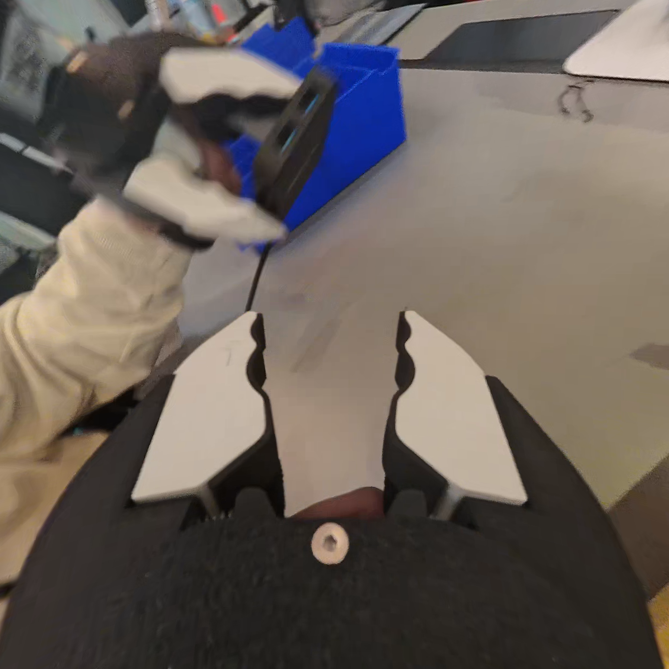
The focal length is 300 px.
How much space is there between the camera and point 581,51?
0.36 m

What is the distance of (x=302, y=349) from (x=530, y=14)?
60.6cm

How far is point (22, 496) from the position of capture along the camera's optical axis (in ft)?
0.98

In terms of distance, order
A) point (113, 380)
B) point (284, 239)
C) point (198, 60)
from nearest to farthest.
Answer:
point (198, 60) < point (113, 380) < point (284, 239)

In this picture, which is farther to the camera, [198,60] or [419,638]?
[198,60]

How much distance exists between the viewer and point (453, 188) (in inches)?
13.68

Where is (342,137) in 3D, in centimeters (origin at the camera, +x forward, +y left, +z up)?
(38.5, -1.0, 25.1)

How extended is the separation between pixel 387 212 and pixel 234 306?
0.24 m

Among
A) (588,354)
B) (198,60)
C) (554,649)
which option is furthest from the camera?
(588,354)

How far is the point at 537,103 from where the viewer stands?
355 millimetres

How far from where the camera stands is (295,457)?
27.0cm

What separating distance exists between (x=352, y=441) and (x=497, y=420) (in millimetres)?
193

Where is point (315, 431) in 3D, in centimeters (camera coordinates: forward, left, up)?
(27.3, 1.8, -9.0)

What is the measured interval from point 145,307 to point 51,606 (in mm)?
338

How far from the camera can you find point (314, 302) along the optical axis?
354 millimetres

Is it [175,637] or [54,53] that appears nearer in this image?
[175,637]

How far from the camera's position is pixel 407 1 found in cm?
91.4

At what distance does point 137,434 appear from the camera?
0.07 m

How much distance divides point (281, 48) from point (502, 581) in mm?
1019

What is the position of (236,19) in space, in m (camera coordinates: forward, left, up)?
(3.065, 1.002, 3.189)

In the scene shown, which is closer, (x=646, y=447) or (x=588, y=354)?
(x=646, y=447)

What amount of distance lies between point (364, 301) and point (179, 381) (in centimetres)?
25.4

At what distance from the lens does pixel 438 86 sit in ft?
1.53
